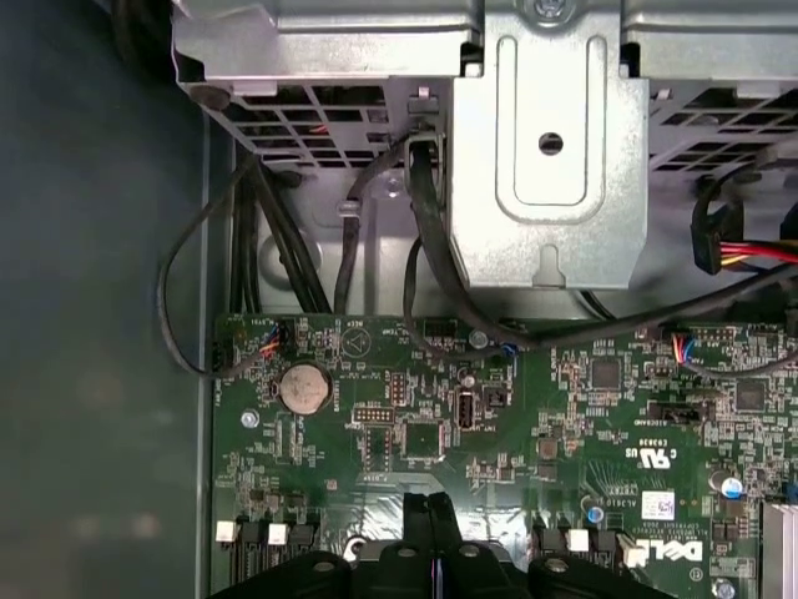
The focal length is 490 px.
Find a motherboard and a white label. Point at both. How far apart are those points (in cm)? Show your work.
Motherboard: pixel (636, 464), depth ≈ 20.0 cm
White label: pixel (657, 502), depth ≈ 19.9 cm
Gap in the image plane ≈ 1.7 cm
Depth gap = 20.0 - 19.9 = 0.1 cm
Total distance = √(gap in the image plane² + depth gap²) = √(1.7² + 0.1²) = 1.7 cm
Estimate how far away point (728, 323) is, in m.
0.20
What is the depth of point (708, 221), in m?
0.16
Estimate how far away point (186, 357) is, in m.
0.19
